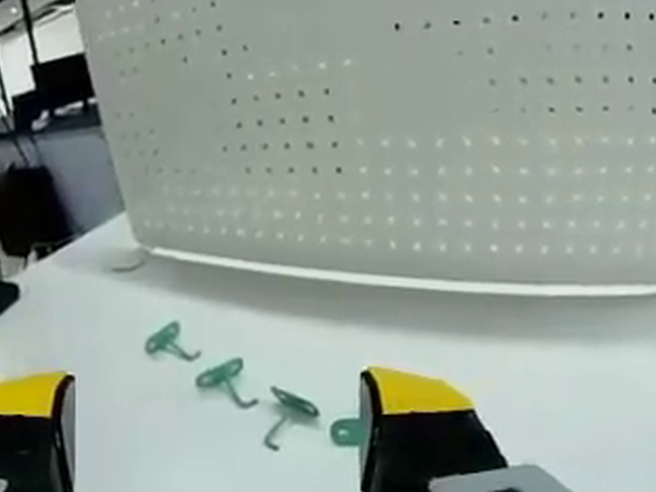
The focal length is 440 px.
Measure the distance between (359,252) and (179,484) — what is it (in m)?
0.288

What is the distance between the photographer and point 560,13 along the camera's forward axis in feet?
0.948

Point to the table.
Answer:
(629,449)

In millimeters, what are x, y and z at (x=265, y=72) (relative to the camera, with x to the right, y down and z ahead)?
(-57, -168, 403)

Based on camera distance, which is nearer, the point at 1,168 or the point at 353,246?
the point at 353,246

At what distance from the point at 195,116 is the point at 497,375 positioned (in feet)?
1.308

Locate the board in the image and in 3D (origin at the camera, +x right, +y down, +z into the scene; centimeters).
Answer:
(418, 105), at (8.3, -11.8, 37.1)

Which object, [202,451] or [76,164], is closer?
[202,451]

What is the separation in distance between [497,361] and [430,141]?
19.9 centimetres

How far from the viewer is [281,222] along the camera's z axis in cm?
48.5

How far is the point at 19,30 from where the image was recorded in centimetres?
380.1

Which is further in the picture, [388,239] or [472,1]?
[388,239]

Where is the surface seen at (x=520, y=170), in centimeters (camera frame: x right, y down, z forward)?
(17.5, -5.9, 36.7)

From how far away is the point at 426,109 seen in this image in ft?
1.217

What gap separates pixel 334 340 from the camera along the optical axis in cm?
40.6

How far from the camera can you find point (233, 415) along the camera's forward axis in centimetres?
33.0

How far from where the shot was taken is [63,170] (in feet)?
7.256

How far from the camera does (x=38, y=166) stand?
2231 mm

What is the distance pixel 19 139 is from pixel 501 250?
9.206 feet
